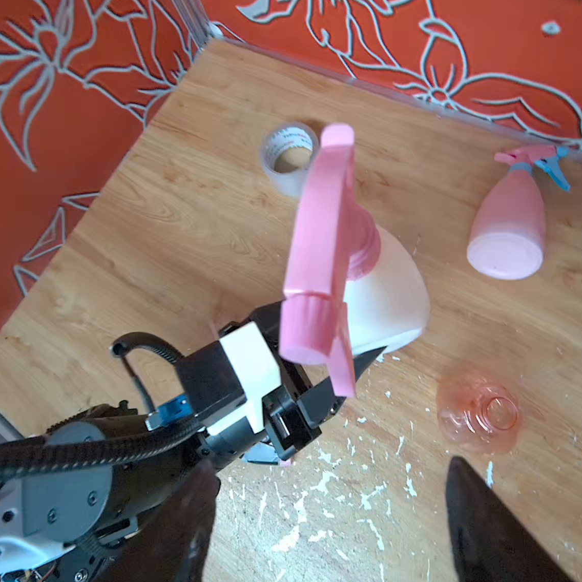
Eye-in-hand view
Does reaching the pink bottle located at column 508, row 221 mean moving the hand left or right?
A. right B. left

A. right

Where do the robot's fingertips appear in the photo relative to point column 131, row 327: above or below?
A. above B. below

B. below

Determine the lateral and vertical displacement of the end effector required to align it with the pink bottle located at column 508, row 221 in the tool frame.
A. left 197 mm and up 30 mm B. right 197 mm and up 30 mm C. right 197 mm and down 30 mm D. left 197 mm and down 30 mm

C. right 197 mm and down 30 mm

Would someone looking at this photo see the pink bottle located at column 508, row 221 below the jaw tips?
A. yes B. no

B. no

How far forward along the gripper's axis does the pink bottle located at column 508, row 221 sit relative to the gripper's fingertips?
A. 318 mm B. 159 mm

A. 318 mm

